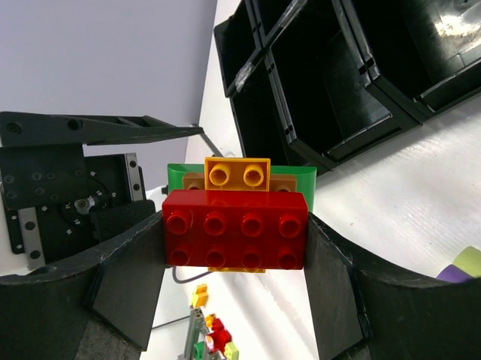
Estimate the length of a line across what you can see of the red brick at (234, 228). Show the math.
True span ≈ 3.5 cm
Edge pixels: (233, 268), (235, 191)
Span in the image = √((235 − 233)² + (268 − 191)²) = 77 px
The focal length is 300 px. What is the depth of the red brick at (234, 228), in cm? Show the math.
Depth = focal length × true span / span in the image = 300 × 3.5 / 77 = 13.6 cm
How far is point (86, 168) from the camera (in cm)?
22.8
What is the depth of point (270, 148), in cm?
48.3
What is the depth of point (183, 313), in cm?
231.7
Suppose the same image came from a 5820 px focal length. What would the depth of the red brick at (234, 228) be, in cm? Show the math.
Depth = focal length × true span / span in the image = 5820 × 3.5 / 77 = 264.5 cm
